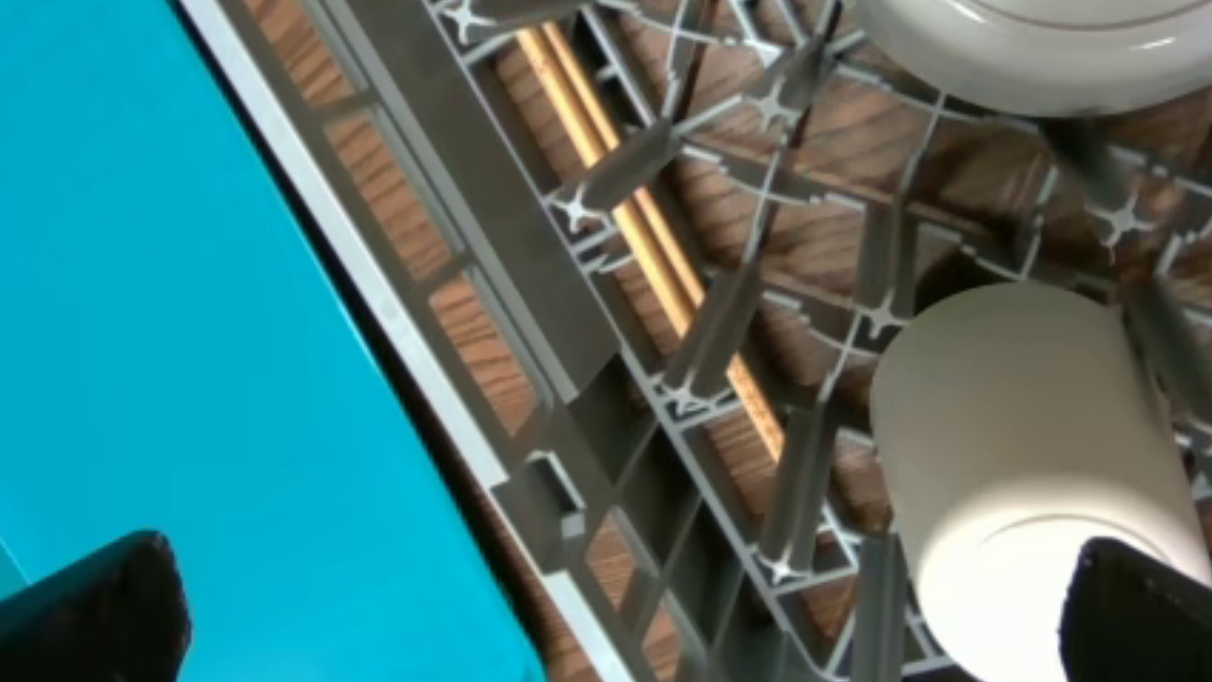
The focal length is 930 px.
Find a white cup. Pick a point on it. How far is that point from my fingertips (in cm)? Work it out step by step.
Where the fingertips would meet: pixel (617, 587), depth: about 9.5 cm
White cup: pixel (1030, 455), depth: about 18.7 cm
Ahead = object depth - fingertip depth = 18.7 - 9.5 = 9.2 cm
Right of the fingertips: about 8.4 cm
Down from the fingertips: about 0.7 cm
Straight-line distance = sqrt(ahead^2 + right^2 + down^2) = sqrt(9.2^2 + 8.4^2 + 0.7^2) = 12.5 cm
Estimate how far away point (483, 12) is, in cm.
21.8
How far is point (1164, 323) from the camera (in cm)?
23.3
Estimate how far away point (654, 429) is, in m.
0.316
